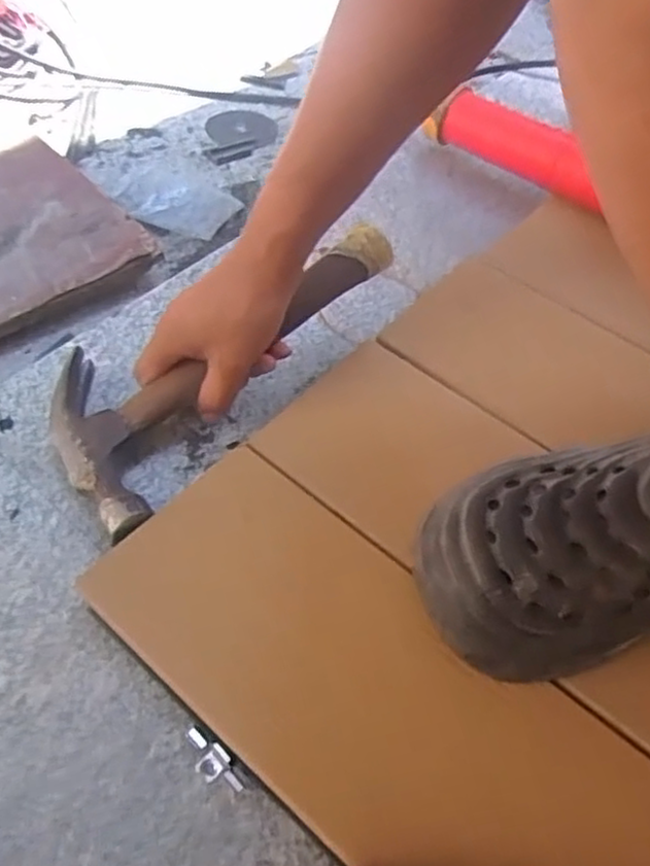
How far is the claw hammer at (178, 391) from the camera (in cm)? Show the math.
Edge pixels: (376, 227), (99, 518)
Real size across the line of sight ≈ 28.2 cm
Size in pixels = √((376 - 99)² + (518 - 227)²) = 402 px
Focal length ≈ 700 px
Depth = focal length × real size / size in pixels = 700 × 28.2 / 402 = 49.1 cm
